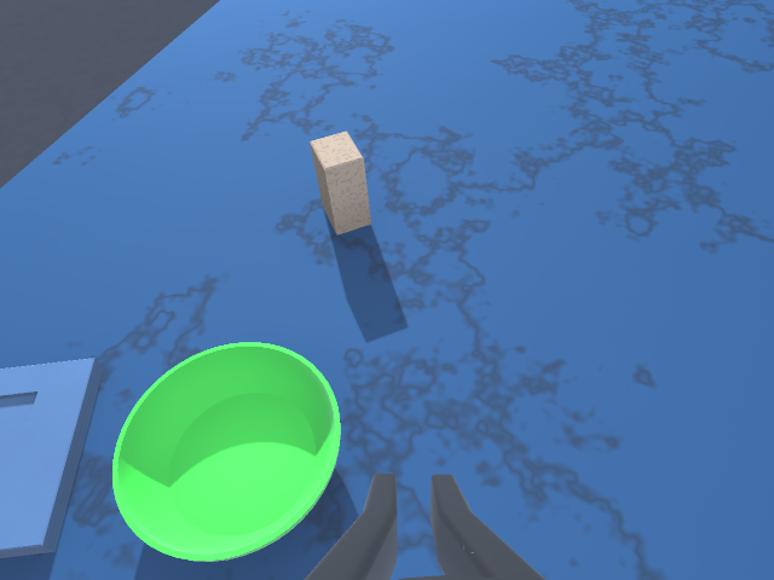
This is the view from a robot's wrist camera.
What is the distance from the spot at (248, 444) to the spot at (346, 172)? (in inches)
5.8 in

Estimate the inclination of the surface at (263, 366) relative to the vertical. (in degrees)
29°

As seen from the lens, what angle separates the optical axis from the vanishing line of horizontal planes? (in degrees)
51°

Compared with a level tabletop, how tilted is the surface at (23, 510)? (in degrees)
0°

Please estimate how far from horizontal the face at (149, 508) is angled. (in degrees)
59°

